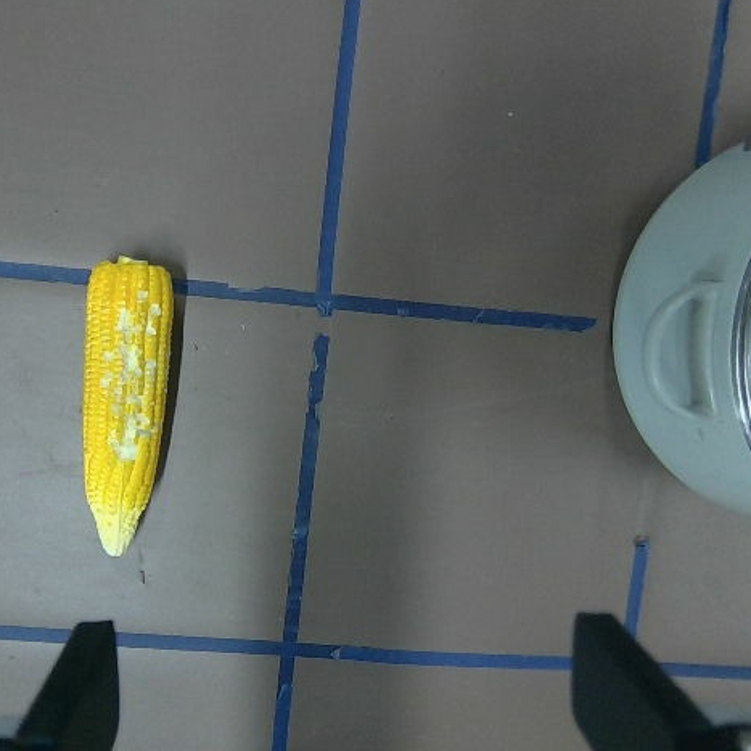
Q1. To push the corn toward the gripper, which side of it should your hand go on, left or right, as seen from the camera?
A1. Left

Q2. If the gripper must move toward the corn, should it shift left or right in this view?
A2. Left

